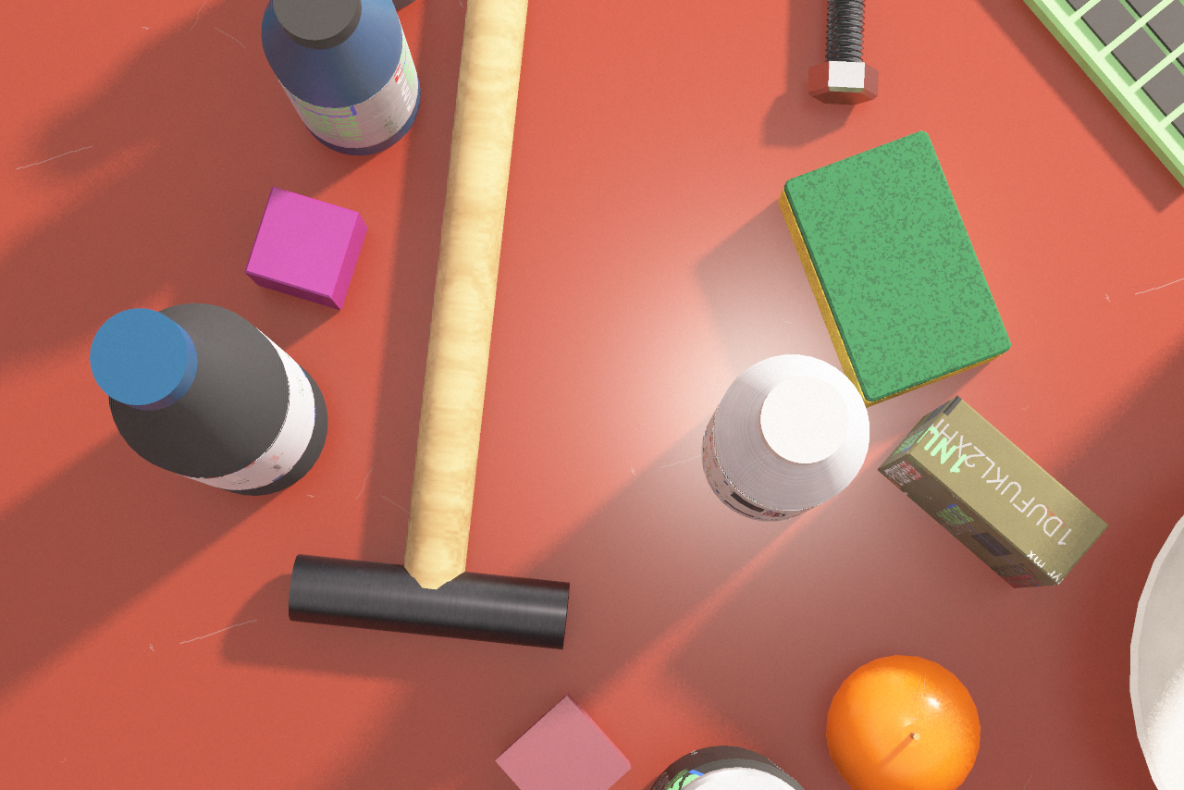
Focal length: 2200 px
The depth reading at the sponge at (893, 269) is 34.5 inches.
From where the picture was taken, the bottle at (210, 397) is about 28.4 inches away.
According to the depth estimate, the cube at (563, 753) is 33.6 inches from the camera.
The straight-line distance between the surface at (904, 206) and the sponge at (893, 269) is 1.0 inches.
